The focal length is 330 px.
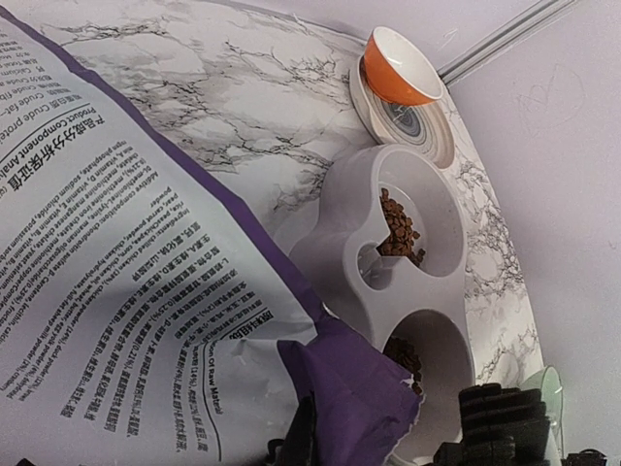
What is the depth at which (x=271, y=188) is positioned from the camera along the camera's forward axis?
10.14 inches

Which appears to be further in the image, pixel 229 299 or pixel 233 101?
pixel 233 101

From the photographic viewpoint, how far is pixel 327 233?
9.48 inches

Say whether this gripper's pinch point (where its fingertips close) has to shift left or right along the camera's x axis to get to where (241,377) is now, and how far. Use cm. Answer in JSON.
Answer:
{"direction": "left", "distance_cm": 2.7}

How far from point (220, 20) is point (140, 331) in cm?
32.2

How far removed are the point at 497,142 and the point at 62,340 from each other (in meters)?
0.705

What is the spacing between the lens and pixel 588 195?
44.6cm

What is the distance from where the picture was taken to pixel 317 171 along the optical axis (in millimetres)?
292

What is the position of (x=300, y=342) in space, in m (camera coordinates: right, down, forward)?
(-0.006, 0.040, 0.124)

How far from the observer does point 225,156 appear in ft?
0.795

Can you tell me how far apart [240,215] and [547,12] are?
70.0 cm

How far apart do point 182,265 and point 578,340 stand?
2.244ft

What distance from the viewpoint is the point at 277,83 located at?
11.85 inches

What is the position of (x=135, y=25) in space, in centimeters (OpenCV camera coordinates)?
(-16.6, -19.6, 22.4)

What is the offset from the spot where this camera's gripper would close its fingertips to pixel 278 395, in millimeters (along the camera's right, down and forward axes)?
(-13, -4, 3)

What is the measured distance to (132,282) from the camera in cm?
10.7

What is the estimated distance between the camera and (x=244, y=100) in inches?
10.62

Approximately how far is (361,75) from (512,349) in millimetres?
440

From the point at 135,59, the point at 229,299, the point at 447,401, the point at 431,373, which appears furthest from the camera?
the point at 431,373

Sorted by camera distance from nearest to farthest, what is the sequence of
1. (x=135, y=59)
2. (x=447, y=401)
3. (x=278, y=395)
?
(x=278, y=395) → (x=135, y=59) → (x=447, y=401)

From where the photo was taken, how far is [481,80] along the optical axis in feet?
1.882

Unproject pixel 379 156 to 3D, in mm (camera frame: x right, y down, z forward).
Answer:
(53, -70, 267)

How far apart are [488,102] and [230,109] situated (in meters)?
0.560

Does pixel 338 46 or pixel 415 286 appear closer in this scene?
pixel 415 286

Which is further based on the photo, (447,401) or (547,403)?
(547,403)

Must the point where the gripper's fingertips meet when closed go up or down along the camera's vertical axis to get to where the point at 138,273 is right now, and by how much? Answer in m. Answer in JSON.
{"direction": "up", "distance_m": 0.041}

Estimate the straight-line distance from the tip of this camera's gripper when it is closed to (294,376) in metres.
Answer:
0.014
